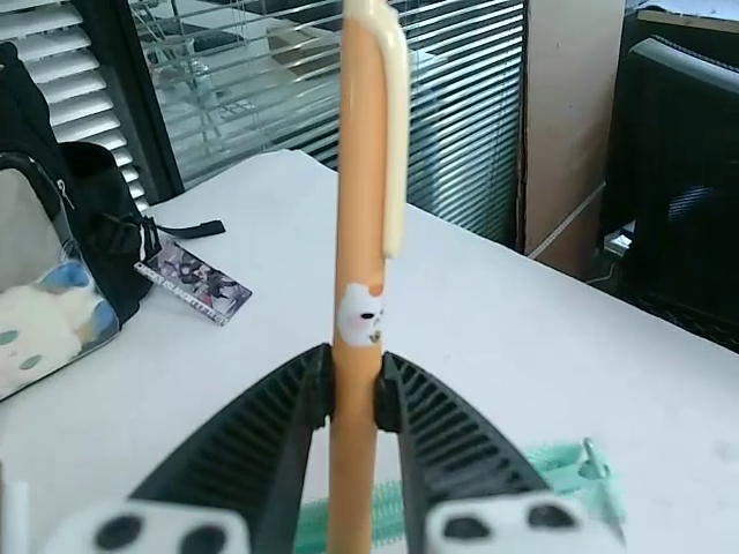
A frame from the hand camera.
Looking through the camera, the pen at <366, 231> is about 12cm away.
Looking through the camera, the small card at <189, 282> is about 48cm away.
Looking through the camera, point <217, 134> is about 67cm away.
